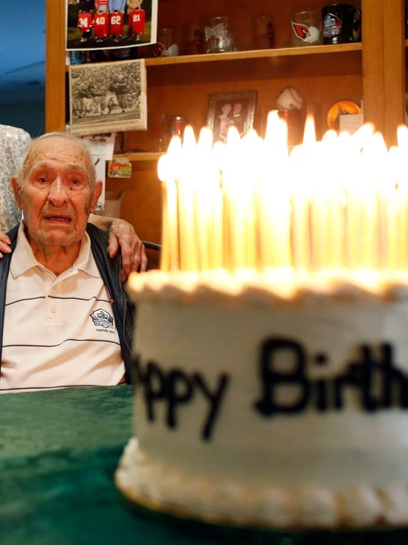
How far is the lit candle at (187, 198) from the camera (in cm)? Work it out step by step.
Endpoints: (186, 125), (188, 270)
Real size ≈ 16.3 cm
Size in pixels = √((188 - 186)² + (270 - 125)²) = 145 px
Focal length ≈ 720 px
Depth = focal length × real size / size in pixels = 720 × 16.3 / 145 = 80.9 cm
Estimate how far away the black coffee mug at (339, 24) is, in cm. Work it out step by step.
Endpoints: (341, 3), (341, 43)
Real size ≈ 15.3 cm
Size in pixels = 43 - 3 = 40 px
Depth = focal length × real size / size in pixels = 720 × 15.3 / 40 = 275.4 cm
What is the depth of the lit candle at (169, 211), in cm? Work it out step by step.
Endpoints: (172, 138), (169, 271)
Real size ≈ 15.3 cm
Size in pixels = √((172 - 169)² + (271 - 138)²) = 133 px
Depth = focal length × real size / size in pixels = 720 × 15.3 / 133 = 82.8 cm
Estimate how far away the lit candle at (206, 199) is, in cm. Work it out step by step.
Endpoints: (208, 128), (207, 269)
Real size ≈ 15.7 cm
Size in pixels = √((208 - 207)² + (269 - 128)²) = 141 px
Depth = focal length × real size / size in pixels = 720 × 15.7 / 141 = 80.2 cm
